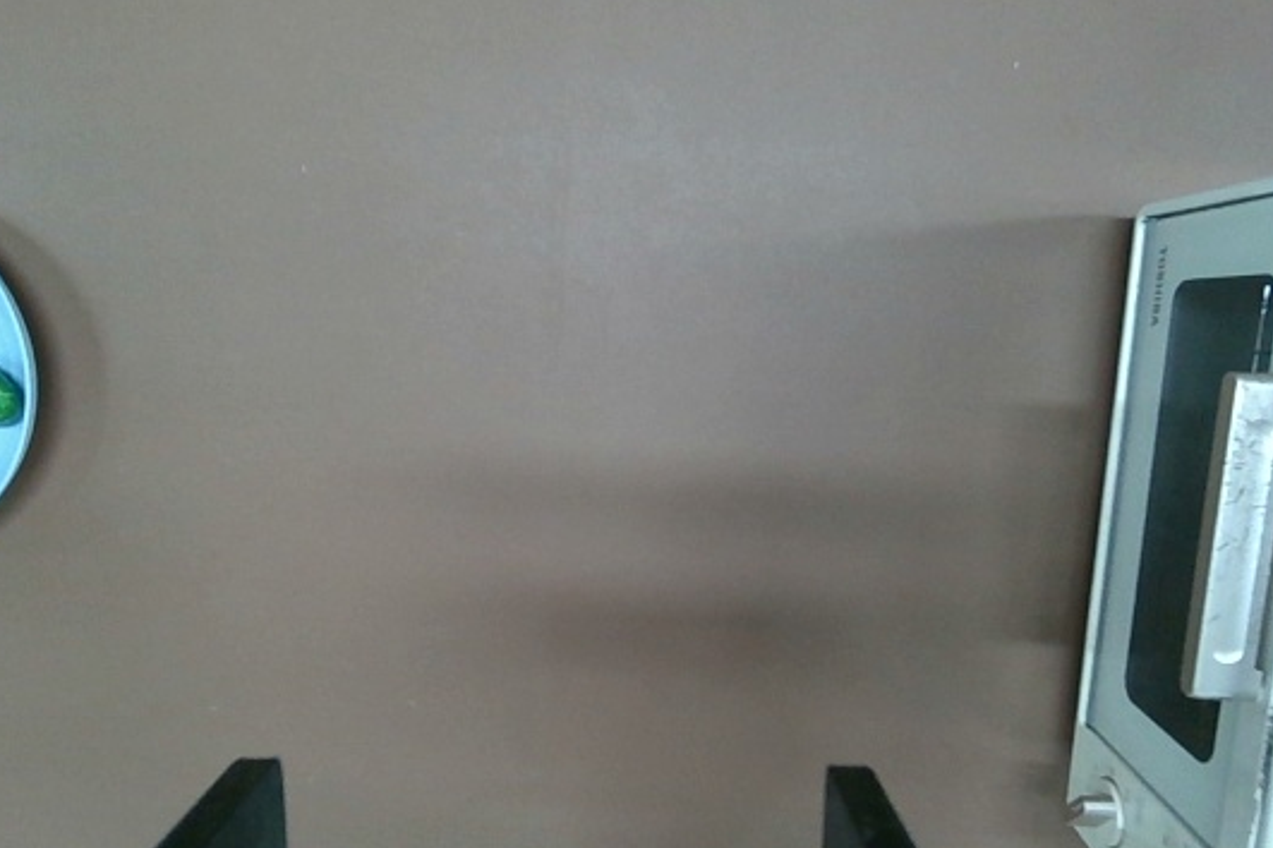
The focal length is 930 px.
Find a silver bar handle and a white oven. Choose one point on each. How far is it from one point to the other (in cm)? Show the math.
Silver bar handle: at (1259, 406), depth ≈ 35.9 cm
White oven: at (1228, 782), depth ≈ 40.0 cm
Gap across the image ≈ 16.4 cm
Depth gap = 40.0 - 35.9 = 4.1 cm
Distance = √(gap across the image² + depth gap²) = √(16.4² + 4.1²) = 16.9 cm
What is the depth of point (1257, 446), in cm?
36.1
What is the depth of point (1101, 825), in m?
0.505
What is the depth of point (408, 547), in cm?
58.6
